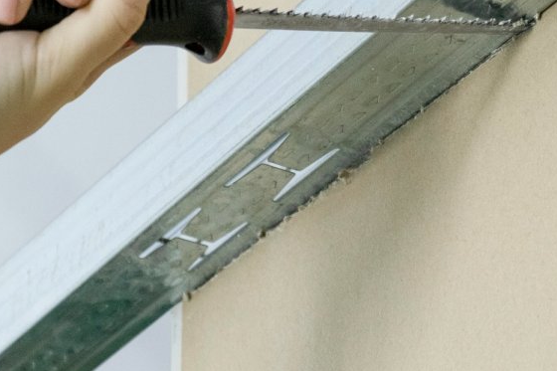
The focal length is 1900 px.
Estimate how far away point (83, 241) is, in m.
0.93
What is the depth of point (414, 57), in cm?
80.4
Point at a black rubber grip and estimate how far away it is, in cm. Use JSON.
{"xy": [162, 20], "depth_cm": 77.2}
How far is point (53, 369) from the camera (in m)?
0.99
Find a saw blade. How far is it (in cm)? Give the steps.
Position in the image: (374, 24)
Endpoints: (236, 19), (529, 26)
Size in the image = sqrt((529 - 236)**2 + (26 - 19)**2) = 293 px
Actual size ~ 12.0 cm
Distance from the camera = focal length * actual size / size in the image = 1900 * 12.0 / 293 = 77.8 cm
